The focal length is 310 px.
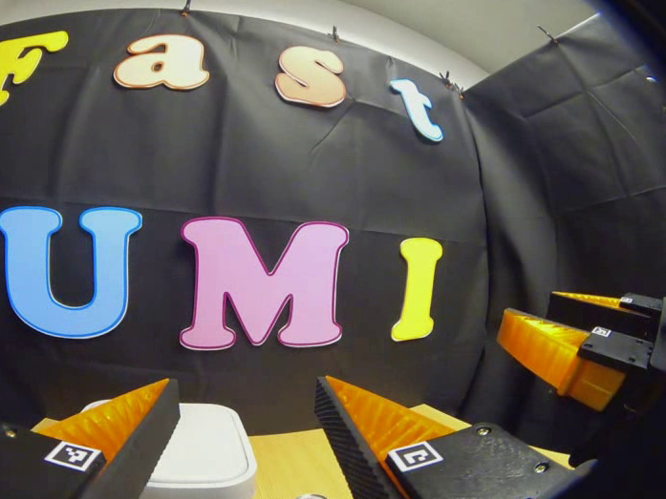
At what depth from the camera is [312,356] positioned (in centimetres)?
67.7

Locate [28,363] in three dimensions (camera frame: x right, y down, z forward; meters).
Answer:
(-0.660, 0.309, 0.384)

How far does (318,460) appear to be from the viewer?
22.32 inches

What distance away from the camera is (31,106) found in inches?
14.72

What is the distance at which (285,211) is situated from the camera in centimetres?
65.3

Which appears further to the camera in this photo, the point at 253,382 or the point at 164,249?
the point at 253,382

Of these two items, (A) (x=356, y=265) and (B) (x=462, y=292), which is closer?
(A) (x=356, y=265)

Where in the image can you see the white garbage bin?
(198, 491)

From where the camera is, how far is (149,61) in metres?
0.525

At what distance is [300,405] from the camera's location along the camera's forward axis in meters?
0.672

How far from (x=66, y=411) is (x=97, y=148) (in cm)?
73.1

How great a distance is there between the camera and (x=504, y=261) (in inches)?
35.41

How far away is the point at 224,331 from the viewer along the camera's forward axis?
1.926 feet

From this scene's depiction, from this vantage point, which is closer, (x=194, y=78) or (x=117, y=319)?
(x=117, y=319)

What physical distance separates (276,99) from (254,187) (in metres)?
0.268

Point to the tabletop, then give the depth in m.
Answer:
[294, 467], 0.532 m

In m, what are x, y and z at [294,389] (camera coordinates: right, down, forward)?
(-0.072, 0.381, 0.663)

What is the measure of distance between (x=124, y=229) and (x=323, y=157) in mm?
477

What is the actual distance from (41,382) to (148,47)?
3.321 ft
